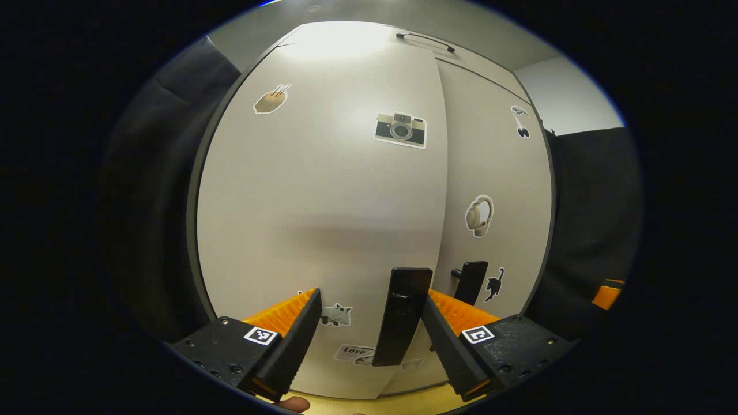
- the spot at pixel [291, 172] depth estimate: 15.0 cm
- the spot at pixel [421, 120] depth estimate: 16.5 cm
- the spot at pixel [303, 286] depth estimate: 14.6 cm
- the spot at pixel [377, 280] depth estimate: 15.2 cm
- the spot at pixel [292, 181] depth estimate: 15.0 cm
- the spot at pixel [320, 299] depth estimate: 14.3 cm
